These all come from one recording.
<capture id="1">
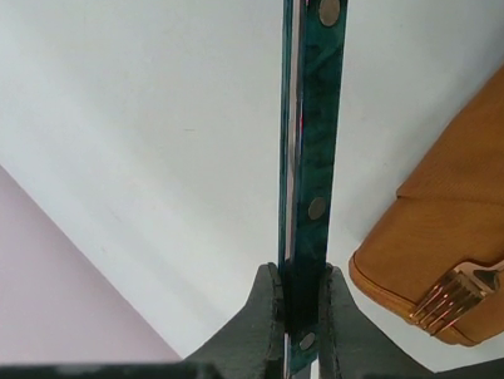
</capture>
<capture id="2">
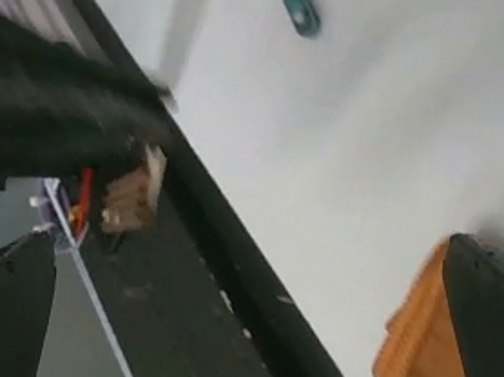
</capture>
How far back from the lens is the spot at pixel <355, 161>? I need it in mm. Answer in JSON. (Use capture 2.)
{"estimate_mm": 349}
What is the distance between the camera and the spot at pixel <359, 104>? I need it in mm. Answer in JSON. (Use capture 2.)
{"estimate_mm": 347}
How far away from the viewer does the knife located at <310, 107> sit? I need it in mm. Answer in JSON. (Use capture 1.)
{"estimate_mm": 104}
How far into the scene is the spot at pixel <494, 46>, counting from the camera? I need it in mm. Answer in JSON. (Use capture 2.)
{"estimate_mm": 289}
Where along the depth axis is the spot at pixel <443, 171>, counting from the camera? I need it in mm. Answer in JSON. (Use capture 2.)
{"estimate_mm": 309}
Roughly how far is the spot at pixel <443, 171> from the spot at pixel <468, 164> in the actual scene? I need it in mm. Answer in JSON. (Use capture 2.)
{"estimate_mm": 13}
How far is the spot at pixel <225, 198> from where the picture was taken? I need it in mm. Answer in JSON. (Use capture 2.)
{"estimate_mm": 434}
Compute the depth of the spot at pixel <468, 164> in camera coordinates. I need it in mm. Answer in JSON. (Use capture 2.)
{"estimate_mm": 299}
